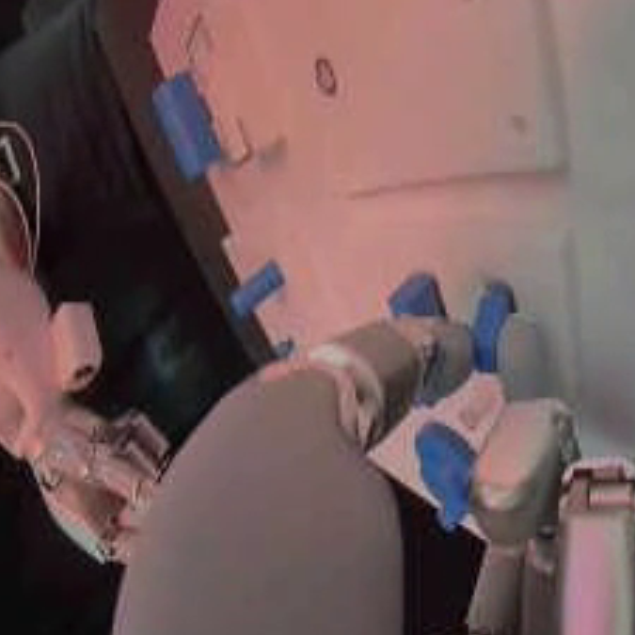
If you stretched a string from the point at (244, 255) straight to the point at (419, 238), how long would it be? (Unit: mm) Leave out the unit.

243

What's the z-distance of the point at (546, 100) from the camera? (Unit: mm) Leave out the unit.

81

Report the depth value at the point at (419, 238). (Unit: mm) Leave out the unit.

153

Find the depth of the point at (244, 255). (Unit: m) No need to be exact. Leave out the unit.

0.37

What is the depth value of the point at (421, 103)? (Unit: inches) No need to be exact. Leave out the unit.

5

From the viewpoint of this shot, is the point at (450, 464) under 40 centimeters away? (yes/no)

Yes

